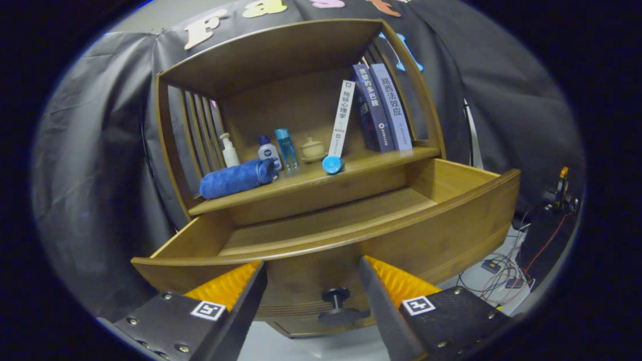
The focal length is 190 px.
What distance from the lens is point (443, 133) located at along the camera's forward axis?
77.4 cm

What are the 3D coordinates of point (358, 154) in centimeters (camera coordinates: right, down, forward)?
(10.1, -7.9, 49.3)

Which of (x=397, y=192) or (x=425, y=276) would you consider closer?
(x=425, y=276)

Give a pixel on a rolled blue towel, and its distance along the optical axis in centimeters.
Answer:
(235, 179), 37.1 centimeters

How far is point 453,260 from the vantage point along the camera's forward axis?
0.15 m

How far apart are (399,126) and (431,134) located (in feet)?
0.26

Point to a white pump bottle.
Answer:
(228,150)

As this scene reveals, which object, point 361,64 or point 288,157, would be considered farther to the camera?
point 288,157

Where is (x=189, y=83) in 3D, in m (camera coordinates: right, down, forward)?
(-0.369, -0.329, 0.376)

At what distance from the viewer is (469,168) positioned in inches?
8.68

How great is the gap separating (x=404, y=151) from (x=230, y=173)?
37.7cm

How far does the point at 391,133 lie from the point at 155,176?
84.8cm

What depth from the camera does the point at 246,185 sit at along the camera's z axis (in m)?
0.38

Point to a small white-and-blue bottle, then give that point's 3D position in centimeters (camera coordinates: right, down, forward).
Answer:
[268,152], at (-16.5, -10.4, 58.2)

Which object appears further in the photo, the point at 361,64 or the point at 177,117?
the point at 177,117

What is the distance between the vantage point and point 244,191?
14.94 inches

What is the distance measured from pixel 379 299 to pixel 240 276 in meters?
0.09

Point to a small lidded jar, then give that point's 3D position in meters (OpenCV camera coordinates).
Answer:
[313,147], at (-0.022, -0.111, 0.550)

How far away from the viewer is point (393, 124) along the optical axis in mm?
392

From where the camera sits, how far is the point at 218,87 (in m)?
0.49

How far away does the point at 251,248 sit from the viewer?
0.35m

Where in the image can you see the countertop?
(309, 185)
